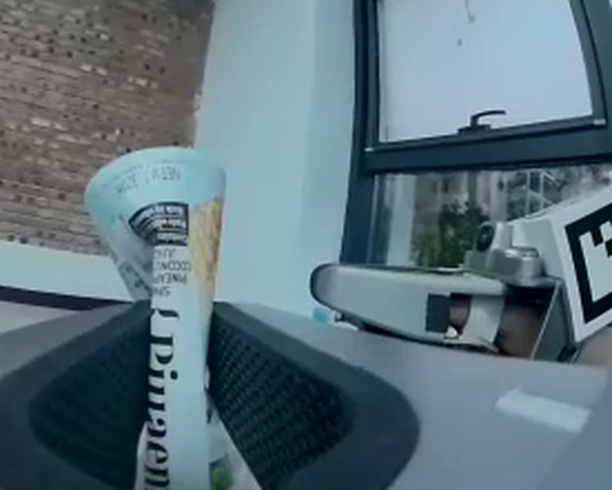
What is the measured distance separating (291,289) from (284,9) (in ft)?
4.103

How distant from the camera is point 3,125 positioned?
4.055 ft

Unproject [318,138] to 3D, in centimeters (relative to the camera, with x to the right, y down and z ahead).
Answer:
(6.0, -39.8, 127.2)

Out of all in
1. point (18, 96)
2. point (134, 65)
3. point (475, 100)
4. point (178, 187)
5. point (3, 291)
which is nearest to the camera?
point (178, 187)

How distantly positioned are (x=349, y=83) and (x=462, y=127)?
19.63 inches

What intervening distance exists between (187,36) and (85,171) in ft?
3.905

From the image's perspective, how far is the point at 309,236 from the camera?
1.306m

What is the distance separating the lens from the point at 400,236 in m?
1.444

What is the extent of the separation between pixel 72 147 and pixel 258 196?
1162mm

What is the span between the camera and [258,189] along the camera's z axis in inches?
57.96

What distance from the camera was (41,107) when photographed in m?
1.357

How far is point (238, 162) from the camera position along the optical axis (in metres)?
1.616

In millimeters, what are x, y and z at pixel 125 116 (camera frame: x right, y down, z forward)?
(-1073, -758, 1711)

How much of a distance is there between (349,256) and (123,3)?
6.643 feet

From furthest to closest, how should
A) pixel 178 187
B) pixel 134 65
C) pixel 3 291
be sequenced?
1. pixel 134 65
2. pixel 3 291
3. pixel 178 187

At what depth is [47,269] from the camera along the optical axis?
1.573 metres

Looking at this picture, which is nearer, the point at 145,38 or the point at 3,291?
the point at 3,291

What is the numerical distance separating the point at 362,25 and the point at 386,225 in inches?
34.34

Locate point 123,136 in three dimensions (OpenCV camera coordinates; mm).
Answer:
(-1084, -629, 1728)

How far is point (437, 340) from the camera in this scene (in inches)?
7.70

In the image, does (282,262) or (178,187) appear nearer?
(178,187)

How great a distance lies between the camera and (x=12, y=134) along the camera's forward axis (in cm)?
128.3

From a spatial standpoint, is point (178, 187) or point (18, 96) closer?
point (178, 187)
